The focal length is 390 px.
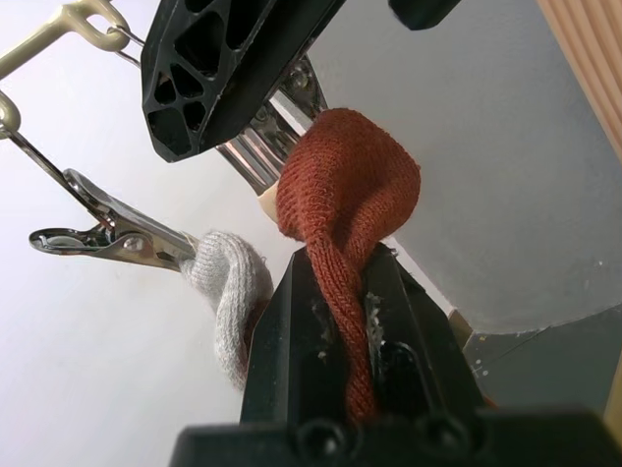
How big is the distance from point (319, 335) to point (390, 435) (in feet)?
0.062

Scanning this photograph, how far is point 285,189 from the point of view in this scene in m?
0.088

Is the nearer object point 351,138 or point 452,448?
point 452,448

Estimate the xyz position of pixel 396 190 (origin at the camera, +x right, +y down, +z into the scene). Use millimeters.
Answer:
(21, -10, 92)

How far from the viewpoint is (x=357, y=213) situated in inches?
3.38

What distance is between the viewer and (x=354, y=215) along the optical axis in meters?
0.085

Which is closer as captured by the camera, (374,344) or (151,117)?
(374,344)

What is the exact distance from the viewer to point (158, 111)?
0.280 ft

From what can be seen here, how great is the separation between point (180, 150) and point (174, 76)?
1.8 cm

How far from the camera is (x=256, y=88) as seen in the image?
7.9cm

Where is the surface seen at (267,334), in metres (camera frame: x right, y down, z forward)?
(-0.007, 0.017, 0.067)

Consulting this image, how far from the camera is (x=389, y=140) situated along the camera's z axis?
0.319ft

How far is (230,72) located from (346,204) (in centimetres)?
3.6

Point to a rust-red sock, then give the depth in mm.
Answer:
(345, 207), 86 mm

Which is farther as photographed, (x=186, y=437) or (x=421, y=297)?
(x=421, y=297)

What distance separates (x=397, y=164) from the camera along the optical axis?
3.75 inches

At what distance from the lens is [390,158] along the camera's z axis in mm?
95
